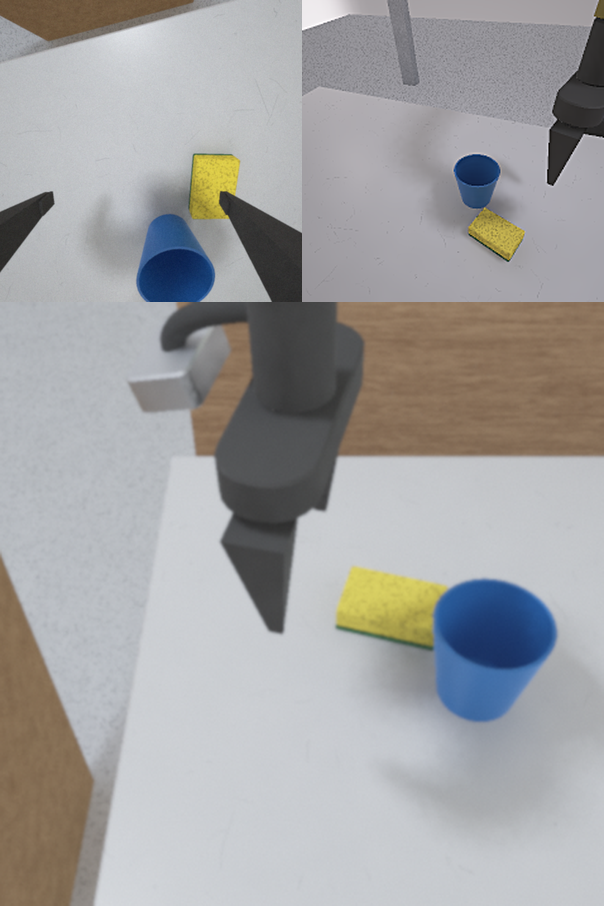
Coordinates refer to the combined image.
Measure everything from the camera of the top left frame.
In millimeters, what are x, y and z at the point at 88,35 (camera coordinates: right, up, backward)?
(-262, 493, -898)

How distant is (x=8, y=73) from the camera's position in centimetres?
25.1

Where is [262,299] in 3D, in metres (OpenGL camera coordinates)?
(0.197, -0.261, -0.356)

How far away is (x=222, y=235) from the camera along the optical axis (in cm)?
31.8

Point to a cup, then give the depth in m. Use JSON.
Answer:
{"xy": [174, 265], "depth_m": 0.293}

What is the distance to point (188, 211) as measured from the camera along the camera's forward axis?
30.5 centimetres

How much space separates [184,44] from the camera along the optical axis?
246 mm

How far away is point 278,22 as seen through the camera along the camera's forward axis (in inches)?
9.49

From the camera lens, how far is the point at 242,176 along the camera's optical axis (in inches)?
11.52

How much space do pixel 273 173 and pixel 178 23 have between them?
237 mm

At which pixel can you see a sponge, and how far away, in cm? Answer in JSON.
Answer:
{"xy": [210, 183], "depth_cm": 26.5}

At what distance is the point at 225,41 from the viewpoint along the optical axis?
0.246 m

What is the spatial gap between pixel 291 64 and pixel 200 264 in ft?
0.912

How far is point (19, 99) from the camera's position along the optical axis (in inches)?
10.19
